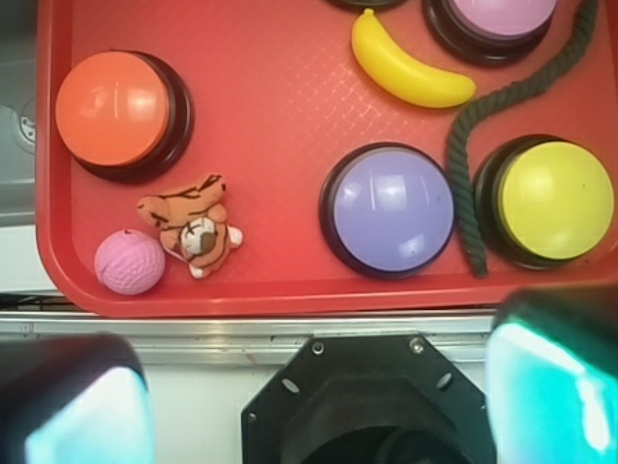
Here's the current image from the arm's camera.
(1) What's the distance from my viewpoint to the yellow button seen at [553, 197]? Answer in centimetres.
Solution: Roughly 26.3 centimetres.
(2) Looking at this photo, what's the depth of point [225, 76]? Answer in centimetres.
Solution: Its depth is about 29.7 centimetres.
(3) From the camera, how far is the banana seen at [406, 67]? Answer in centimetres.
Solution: 27.4 centimetres or so.
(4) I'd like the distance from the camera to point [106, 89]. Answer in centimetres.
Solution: Its depth is about 27.0 centimetres.
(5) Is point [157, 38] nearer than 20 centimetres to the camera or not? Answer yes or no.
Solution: no
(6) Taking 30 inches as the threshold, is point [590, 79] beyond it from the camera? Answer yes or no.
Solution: no
